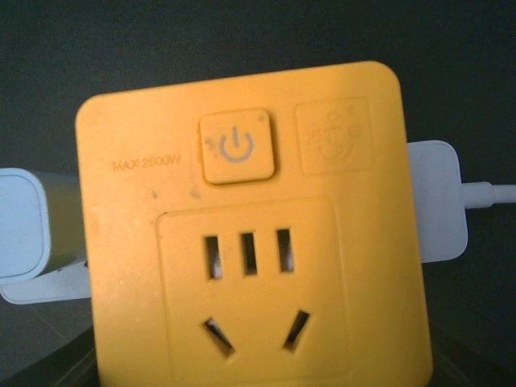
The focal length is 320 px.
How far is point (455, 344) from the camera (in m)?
0.060
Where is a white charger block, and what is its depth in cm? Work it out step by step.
Pixel: (42, 229)
Opposite edges: (42, 172), (42, 273)
Span in pixels = 273 − 172 = 101 px
Real span ≈ 2.4 cm
Distance = focal length × real span ÷ span in pixels = 320 × 2.4 ÷ 101 = 7.6 cm
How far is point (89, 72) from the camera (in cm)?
14.6
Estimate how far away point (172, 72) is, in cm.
14.4
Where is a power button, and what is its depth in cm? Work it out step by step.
Pixel: (235, 137)
Opposite edges: (233, 111), (240, 180)
Span in pixels = √((240 − 233)² + (180 − 111)²) = 69 px
Real span ≈ 1.3 cm
Distance = focal length × real span ÷ span in pixels = 320 × 1.3 ÷ 69 = 6.0 cm
